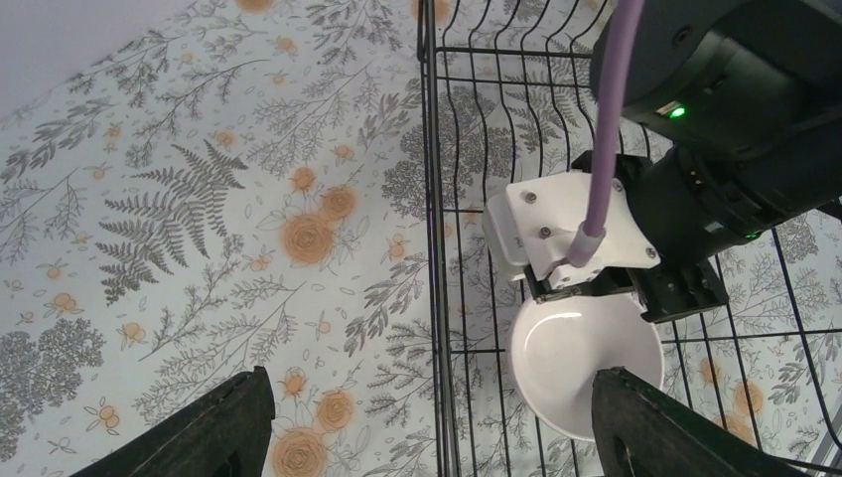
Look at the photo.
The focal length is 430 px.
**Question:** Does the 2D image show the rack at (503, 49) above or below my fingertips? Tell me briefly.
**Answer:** The rack at (503, 49) appears above the fingertips in the 2D image.

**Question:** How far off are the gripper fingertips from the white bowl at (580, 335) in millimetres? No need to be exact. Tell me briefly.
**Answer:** 256 millimeters.

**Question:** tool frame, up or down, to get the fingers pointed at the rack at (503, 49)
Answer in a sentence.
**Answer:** Move the gripper up.

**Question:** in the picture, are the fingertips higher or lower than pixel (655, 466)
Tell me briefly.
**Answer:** In the picture, the fingertips appear higher than pixel (655, 466).

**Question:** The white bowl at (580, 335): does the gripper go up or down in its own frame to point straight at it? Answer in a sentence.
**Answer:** The gripper should go down.

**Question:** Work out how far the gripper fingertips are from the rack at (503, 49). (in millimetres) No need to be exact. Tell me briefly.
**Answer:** 434 millimeters from the fingertips.

